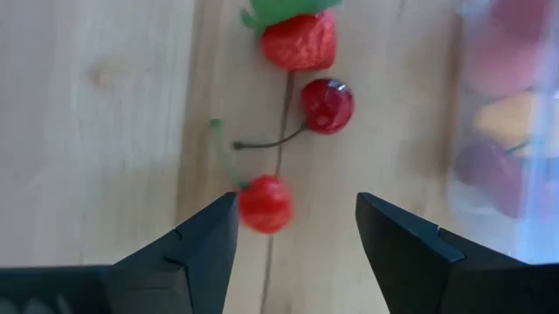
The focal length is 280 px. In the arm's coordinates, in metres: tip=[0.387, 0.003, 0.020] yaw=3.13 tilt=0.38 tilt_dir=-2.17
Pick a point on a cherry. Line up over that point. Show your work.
Cherry: at (265, 203)
Spot straight below the gripper: (290, 193)
Error right in the image ≈ -0.013 m
Error up in the image ≈ -0.002 m
Image right, in the arm's axes = (cos(yaw), sin(yaw)) = (cos(3.13), sin(3.13)) = (-1.000, 0.012)
Image up, in the arm's axes = (-sin(yaw), cos(yaw)) = (-0.012, -1.000)
Move = error right × image right + error up × image up = -0.013 × (-1.000, 0.012) + (-0.002) × (-0.012, -1.000) = (0.013, 0.002) m
New position = tip + move = (0.387, 0.003) + (0.013, 0.002) = (0.400, 0.005) m
Distance to move = √(0.013² + 0.002²) = 0.013 m
Lined up before moving (within 0.02 m)? 0.013 < 0.02, so yes
